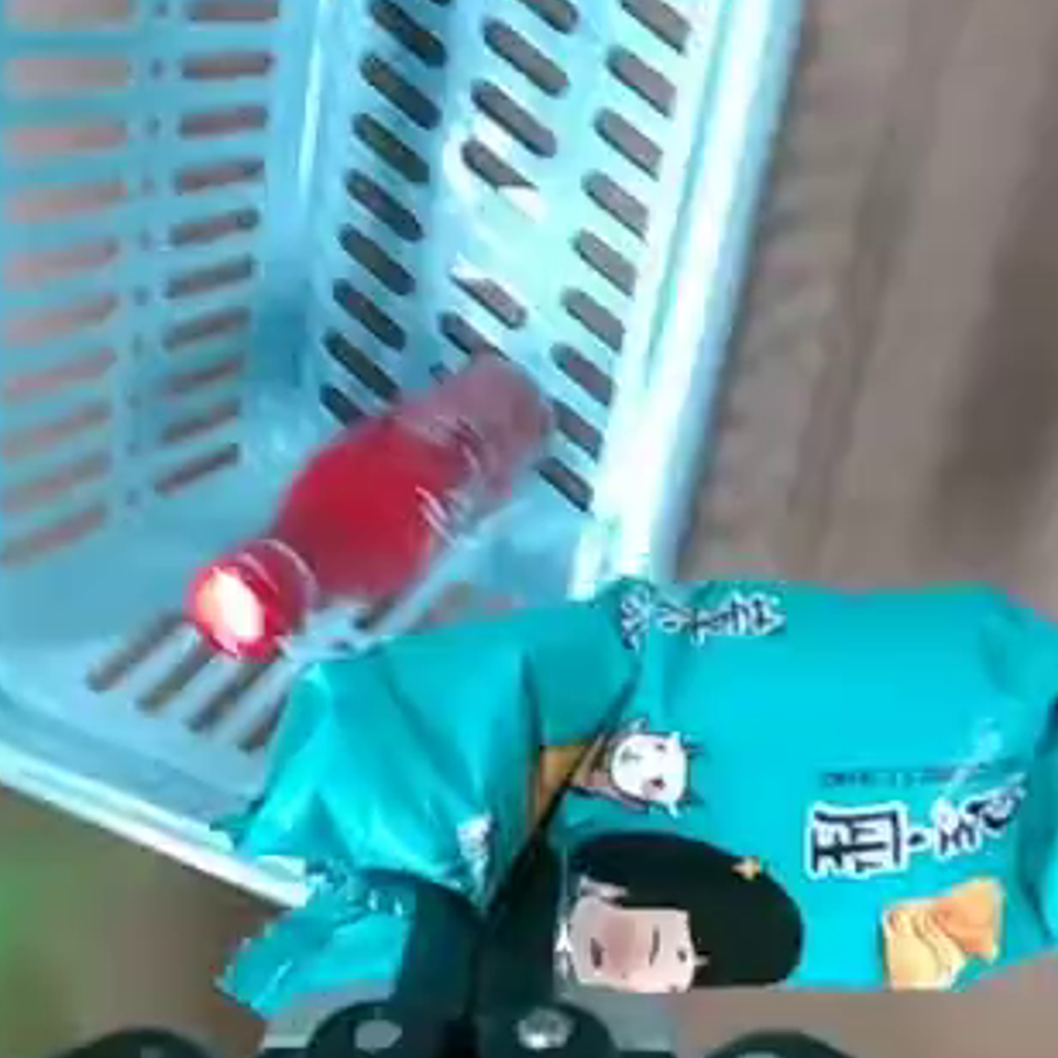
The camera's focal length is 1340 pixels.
The true width of the cola bottle at pixel (369, 503) is 5.1 cm.
Between the cola bottle at pixel (369, 503) and the chips bag at pixel (712, 808), the one closer to the camera is the chips bag.
